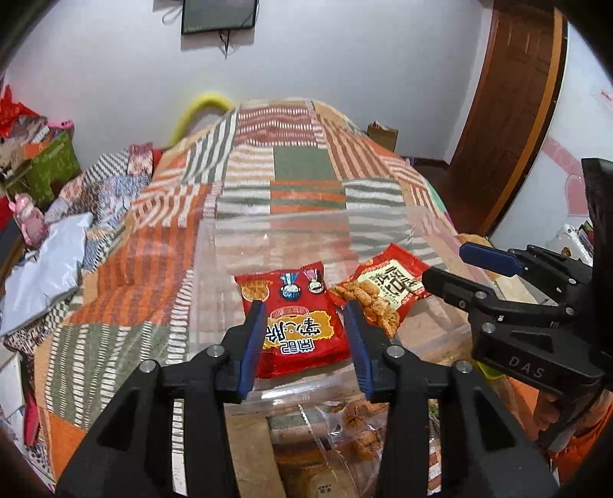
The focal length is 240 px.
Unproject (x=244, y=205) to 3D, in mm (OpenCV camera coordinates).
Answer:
(-90, -60, 326)

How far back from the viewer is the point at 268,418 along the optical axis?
0.476ft

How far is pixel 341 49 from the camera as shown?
1066 millimetres

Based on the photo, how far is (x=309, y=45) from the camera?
39.74 inches

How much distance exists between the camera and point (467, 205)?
5.359 feet

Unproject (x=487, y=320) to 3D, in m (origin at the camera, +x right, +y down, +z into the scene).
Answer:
(0.091, 0.037, 0.089)

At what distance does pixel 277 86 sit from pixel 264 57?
0.214m

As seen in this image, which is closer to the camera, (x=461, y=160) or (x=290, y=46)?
(x=290, y=46)

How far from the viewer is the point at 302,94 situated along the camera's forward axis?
1253 millimetres

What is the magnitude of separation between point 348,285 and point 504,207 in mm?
1326

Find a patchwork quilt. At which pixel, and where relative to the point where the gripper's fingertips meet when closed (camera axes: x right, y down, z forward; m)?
(299, 165), offset (-0.014, -0.184, 0.282)

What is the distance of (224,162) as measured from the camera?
384mm

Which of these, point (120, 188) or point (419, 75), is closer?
point (120, 188)

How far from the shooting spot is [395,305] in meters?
0.197

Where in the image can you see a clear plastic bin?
(307, 226)

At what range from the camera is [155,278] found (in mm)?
235

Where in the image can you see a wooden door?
(509, 115)

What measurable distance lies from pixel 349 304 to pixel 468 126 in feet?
7.728

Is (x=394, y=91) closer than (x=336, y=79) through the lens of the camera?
No

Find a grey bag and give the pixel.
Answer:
[46, 268]

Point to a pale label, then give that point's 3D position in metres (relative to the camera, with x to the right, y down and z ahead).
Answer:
[383,287], at (0.072, 0.038, 0.213)

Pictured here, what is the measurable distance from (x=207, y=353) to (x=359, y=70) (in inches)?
66.56
